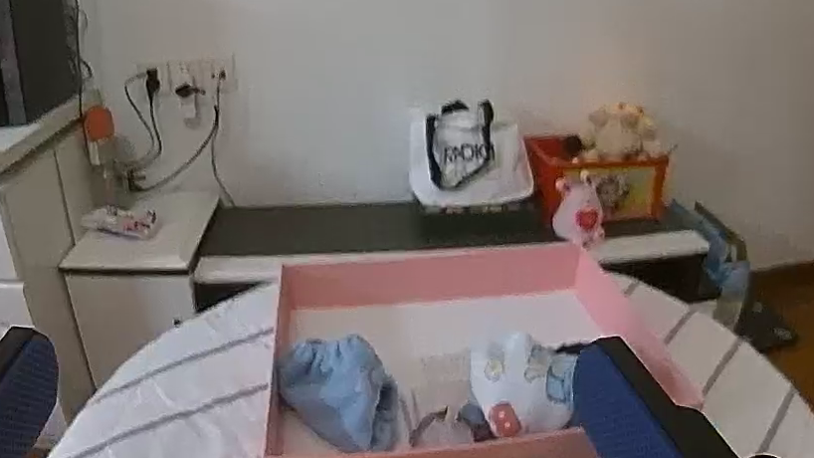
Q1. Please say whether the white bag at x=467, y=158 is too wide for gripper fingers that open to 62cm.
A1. No

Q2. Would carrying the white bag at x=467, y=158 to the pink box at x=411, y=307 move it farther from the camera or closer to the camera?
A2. Closer

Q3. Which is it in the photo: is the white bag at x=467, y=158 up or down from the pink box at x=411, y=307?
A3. Up

